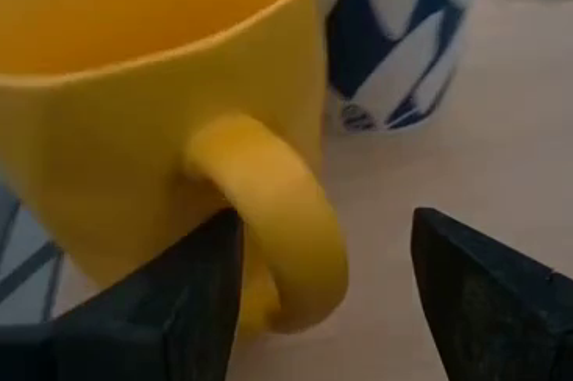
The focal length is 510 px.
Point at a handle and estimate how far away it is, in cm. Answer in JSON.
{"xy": [241, 156], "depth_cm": 8.4}
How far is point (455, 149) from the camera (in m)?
0.203
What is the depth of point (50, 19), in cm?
13.4
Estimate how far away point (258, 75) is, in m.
0.093
